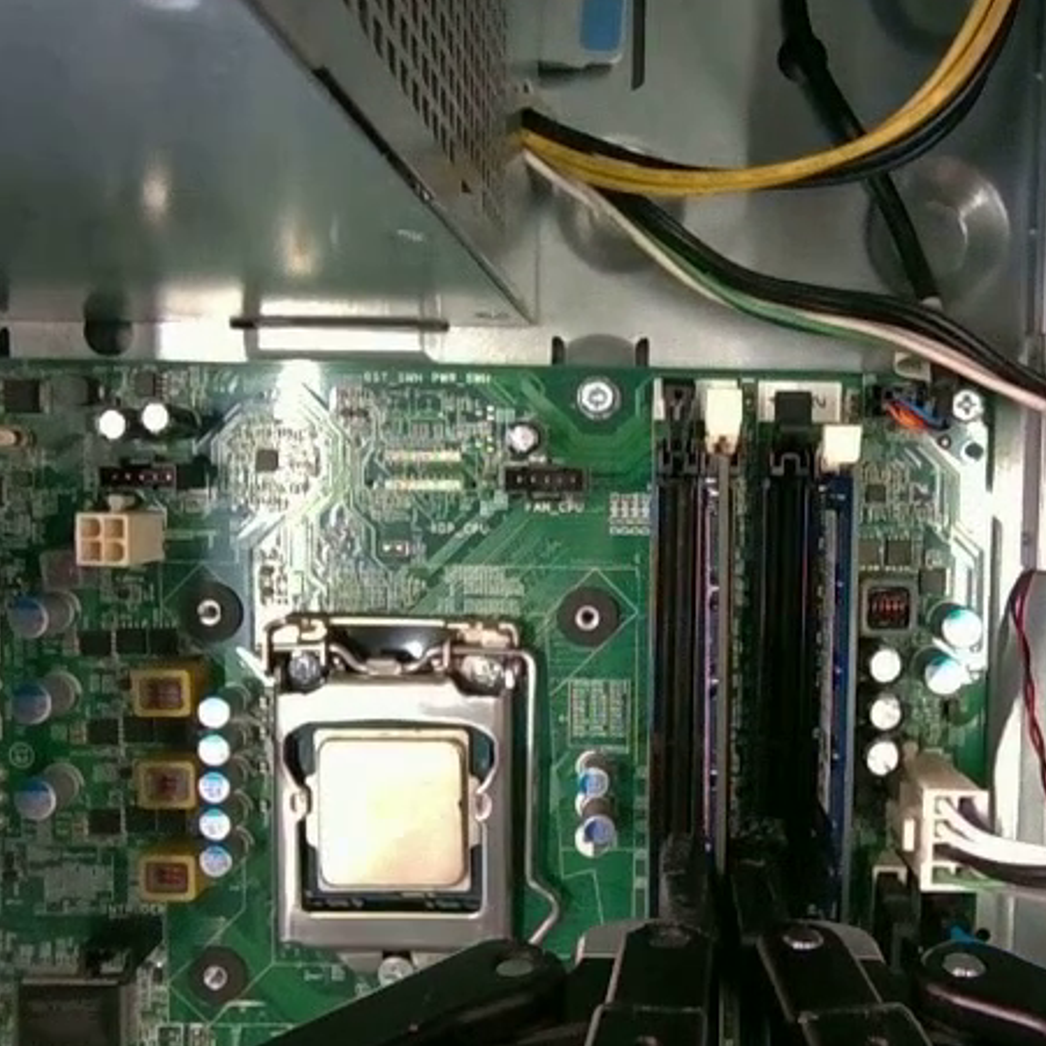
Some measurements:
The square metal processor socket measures 1.2 inches across.
